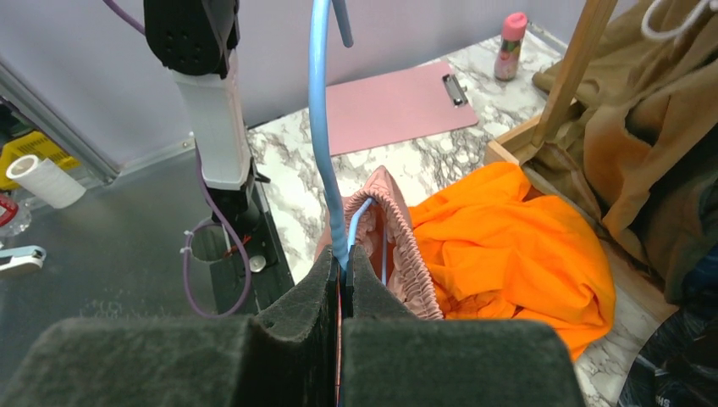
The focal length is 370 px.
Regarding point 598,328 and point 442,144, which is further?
point 442,144

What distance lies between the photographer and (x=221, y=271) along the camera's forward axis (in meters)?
0.605

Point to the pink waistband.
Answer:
[400, 246]

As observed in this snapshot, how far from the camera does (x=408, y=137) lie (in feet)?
2.364

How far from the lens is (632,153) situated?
0.355 meters

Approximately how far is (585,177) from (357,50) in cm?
53.6

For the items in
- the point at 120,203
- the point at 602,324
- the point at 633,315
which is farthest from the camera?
the point at 120,203

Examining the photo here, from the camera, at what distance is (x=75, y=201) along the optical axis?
745mm

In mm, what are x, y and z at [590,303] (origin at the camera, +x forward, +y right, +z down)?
(439, 278, 119)

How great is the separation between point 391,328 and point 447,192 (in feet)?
1.861

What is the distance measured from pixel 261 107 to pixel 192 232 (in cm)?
32.4

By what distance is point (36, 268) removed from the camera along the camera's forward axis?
65.5 cm

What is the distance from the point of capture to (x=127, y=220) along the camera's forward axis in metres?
0.697

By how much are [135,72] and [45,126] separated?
0.183 meters

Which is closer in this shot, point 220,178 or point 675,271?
point 675,271

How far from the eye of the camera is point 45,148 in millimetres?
1820

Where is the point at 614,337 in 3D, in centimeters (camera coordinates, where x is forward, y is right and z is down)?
(47.1, 32.9, 17.1)

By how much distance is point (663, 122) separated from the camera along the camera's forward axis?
311mm

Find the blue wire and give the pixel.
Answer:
(322, 127)
